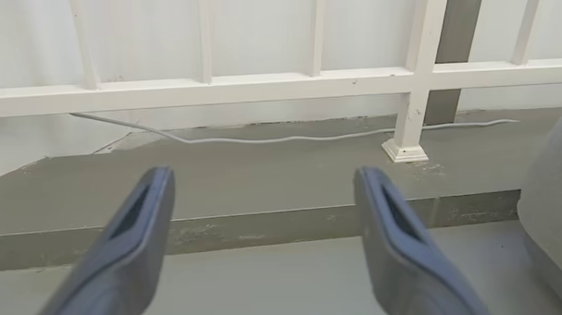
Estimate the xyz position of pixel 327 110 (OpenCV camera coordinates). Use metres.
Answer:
(0.108, -0.113, 1.082)

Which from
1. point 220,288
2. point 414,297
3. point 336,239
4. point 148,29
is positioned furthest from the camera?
point 148,29

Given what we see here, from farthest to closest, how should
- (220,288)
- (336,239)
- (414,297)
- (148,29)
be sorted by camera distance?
1. (148,29)
2. (336,239)
3. (220,288)
4. (414,297)

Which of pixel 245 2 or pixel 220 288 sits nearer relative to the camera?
pixel 220 288

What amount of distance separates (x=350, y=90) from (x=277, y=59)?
26.5cm

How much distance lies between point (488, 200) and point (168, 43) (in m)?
0.711

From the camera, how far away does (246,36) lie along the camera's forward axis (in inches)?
38.86

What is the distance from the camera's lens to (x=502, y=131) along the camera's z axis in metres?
1.033

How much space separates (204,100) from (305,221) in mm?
274

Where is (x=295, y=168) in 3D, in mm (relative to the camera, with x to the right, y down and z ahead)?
(28, 21, 888)

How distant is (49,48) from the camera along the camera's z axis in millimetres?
834

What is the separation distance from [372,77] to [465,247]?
0.342m

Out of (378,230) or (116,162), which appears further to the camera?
(116,162)

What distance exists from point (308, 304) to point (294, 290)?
3.3cm

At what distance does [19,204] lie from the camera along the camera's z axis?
764 millimetres

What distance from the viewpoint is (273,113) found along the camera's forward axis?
1.072 metres

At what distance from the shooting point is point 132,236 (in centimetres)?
8.3

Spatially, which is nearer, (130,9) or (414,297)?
(414,297)

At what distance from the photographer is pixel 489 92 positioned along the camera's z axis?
43.52 inches

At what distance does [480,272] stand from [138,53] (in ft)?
2.590

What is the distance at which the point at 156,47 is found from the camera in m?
0.963

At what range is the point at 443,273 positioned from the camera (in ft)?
0.250

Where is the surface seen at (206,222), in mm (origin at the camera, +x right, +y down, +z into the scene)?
(-127, 109, 753)
